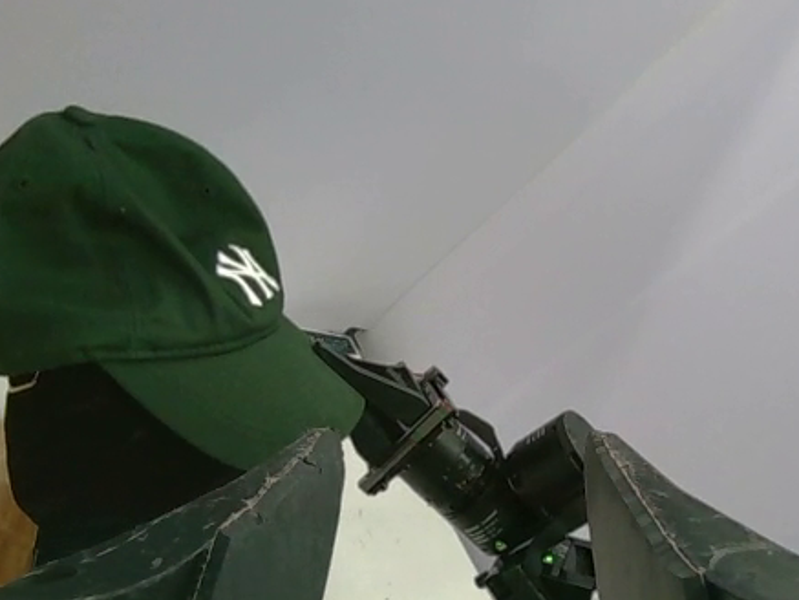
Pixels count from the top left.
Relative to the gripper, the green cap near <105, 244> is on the left.
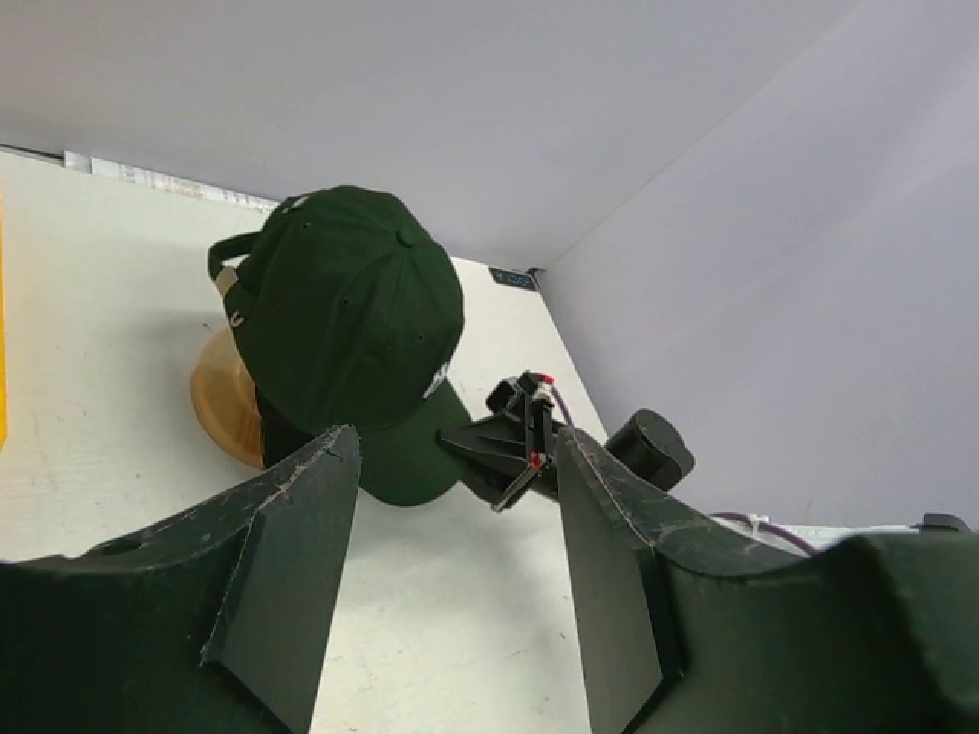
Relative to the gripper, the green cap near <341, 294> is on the left.
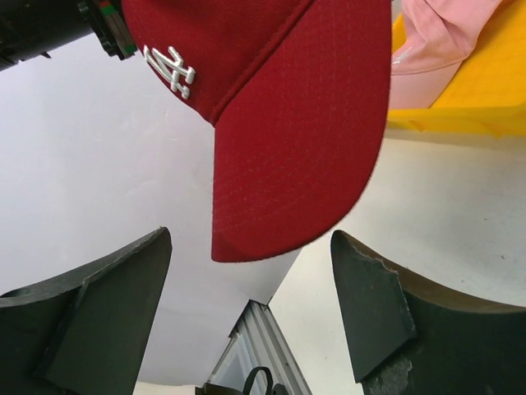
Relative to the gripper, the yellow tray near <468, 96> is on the right.
